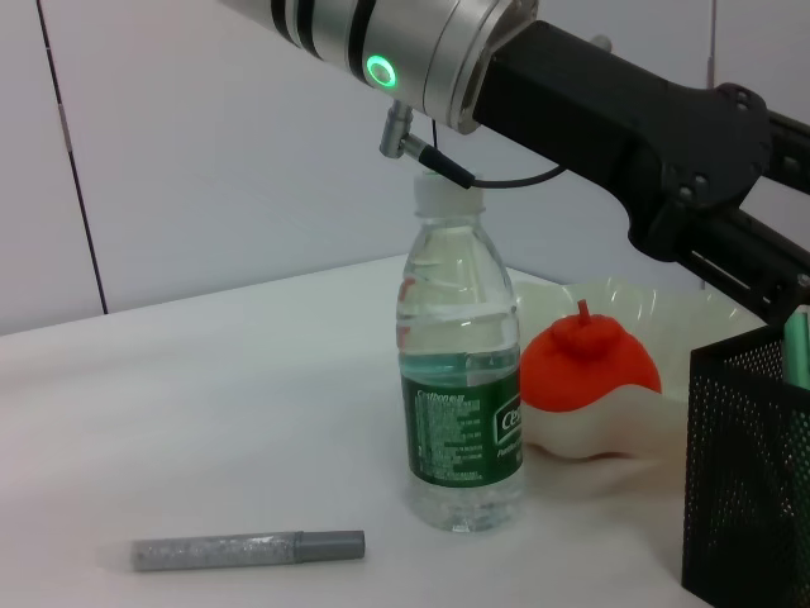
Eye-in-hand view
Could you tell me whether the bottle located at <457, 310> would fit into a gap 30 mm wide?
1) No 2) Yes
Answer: 1
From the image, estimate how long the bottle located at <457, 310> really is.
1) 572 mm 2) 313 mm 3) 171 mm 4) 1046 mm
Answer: 3
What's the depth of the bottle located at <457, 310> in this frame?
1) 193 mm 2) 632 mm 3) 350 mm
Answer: 3
